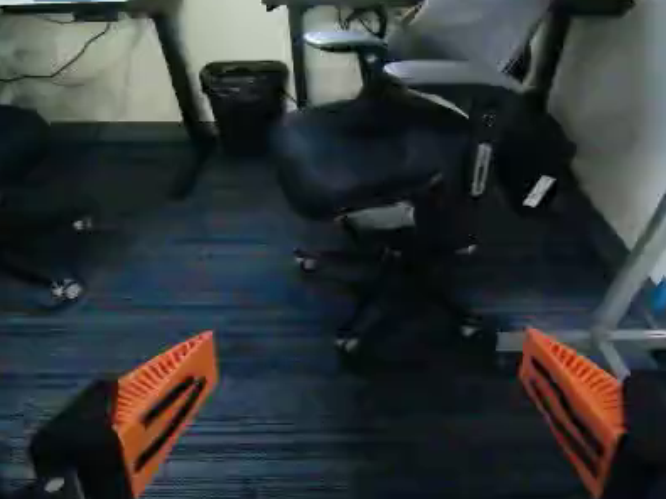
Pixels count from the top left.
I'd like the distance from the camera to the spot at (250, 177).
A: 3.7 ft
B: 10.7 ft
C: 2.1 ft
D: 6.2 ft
D
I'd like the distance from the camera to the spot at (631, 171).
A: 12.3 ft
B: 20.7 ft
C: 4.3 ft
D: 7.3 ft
C
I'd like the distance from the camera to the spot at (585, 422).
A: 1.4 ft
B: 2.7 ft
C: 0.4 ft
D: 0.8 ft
C
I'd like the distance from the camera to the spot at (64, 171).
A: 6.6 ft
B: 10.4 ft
A
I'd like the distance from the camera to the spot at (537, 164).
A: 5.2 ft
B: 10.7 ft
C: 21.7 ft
A
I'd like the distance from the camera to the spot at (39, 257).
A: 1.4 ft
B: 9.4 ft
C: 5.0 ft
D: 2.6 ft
C
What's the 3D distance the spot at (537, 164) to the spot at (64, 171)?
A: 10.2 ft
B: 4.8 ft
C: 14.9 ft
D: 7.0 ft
D
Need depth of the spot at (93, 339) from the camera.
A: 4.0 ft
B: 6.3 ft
A
